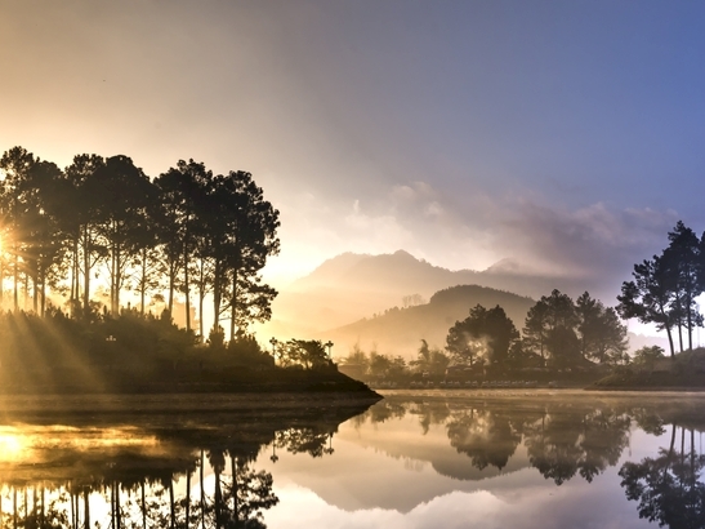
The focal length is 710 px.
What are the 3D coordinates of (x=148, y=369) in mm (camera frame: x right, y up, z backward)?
(-15165, -7806, -50924)

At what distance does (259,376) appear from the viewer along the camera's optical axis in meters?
56.3

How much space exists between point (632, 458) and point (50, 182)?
2148 inches

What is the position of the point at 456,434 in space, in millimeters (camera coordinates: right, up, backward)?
(4926, -8225, -34715)

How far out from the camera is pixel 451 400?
6510cm

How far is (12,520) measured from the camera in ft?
44.4

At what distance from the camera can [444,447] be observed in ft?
96.2

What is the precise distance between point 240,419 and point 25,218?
1398 inches

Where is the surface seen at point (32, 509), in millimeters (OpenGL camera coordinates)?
(-7062, -5401, -14594)

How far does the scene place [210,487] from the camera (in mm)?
18414

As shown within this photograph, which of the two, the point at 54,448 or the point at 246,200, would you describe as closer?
the point at 54,448

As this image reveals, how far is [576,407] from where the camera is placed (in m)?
56.7

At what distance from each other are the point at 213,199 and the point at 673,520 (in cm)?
5783

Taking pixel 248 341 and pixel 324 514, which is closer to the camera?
pixel 324 514

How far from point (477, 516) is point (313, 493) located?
4.51m

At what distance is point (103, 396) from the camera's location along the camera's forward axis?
44.3 meters

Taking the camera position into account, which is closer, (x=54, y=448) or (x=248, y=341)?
(x=54, y=448)

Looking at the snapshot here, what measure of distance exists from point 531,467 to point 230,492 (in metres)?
10.6

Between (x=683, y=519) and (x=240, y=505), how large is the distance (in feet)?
32.2

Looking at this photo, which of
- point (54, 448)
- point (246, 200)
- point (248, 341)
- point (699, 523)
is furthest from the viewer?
point (246, 200)

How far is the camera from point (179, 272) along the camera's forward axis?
2760 inches

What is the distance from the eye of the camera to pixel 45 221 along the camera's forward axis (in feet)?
204

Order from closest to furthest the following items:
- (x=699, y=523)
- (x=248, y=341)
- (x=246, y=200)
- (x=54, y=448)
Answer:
(x=699, y=523), (x=54, y=448), (x=248, y=341), (x=246, y=200)
